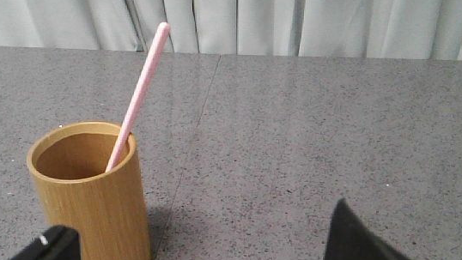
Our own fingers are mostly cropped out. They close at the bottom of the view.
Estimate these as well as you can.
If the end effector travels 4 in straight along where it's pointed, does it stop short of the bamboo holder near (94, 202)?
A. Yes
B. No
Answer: A
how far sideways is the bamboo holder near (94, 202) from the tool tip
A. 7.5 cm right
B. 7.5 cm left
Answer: B
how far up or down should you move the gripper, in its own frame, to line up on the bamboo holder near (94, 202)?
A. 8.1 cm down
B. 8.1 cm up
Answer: A
